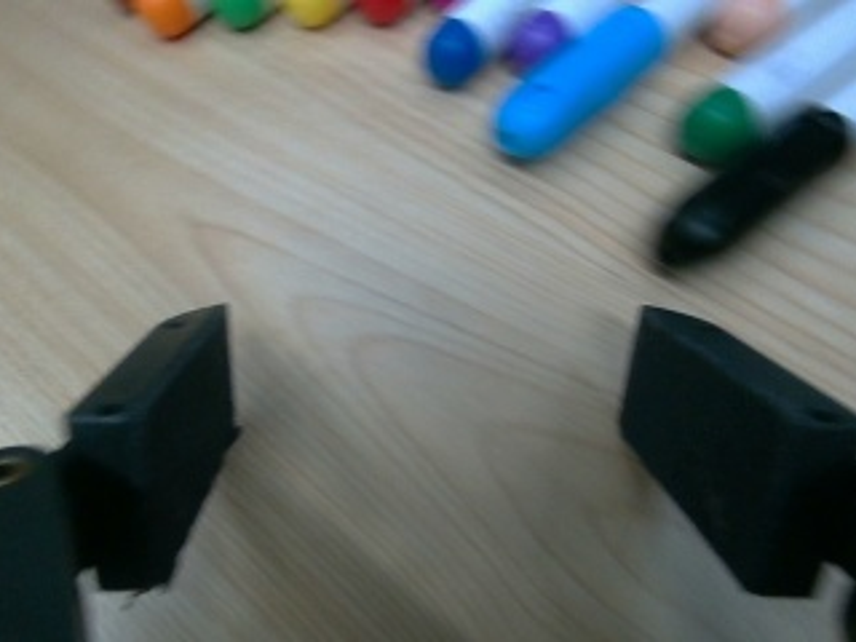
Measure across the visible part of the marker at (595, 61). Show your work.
Physical size ≈ 1.5 cm
Edge pixels: (579, 41), (621, 94)
Size in the image = √((621 - 579)² + (94 - 41)²) = 68 px
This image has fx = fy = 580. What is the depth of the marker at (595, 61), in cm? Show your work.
Distance = focal length × physical size / size in the image = 580 × 1.5 / 68 = 12.8 cm
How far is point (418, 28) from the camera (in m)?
0.159
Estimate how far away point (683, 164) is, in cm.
13.2
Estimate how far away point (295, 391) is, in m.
0.109
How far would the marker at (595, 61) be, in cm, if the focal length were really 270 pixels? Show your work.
Distance = focal length × physical size / size in the image = 270 × 1.5 / 68 = 6.0 cm
